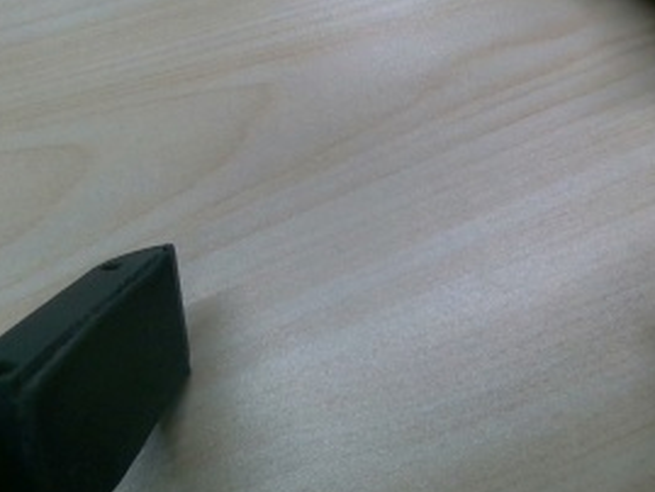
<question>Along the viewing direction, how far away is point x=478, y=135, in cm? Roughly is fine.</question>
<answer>I'd estimate 12 centimetres.</answer>
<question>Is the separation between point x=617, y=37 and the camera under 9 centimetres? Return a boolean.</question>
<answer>false</answer>
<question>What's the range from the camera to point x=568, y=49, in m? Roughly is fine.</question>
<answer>That's 0.13 metres.</answer>
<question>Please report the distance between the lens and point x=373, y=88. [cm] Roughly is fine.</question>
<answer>13 centimetres, roughly.</answer>
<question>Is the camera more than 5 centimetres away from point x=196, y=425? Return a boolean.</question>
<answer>true</answer>
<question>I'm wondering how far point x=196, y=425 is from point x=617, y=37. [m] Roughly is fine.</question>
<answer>It's about 0.14 metres.</answer>
